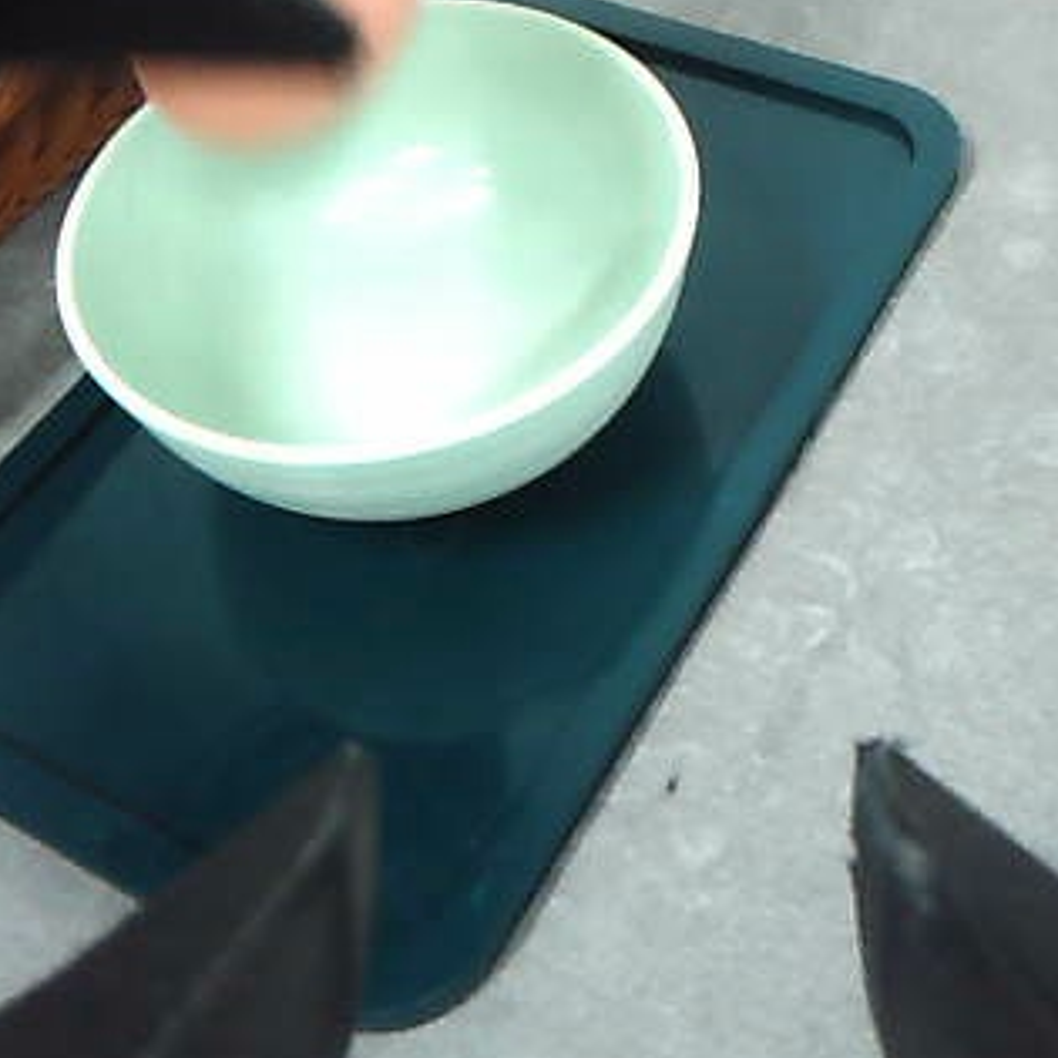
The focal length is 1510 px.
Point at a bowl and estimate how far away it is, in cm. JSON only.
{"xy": [387, 317], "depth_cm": 36.4}
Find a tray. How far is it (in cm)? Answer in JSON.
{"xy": [125, 646], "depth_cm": 32.8}
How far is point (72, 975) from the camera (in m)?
0.088
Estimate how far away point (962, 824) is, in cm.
10.8
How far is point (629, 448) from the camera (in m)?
0.348
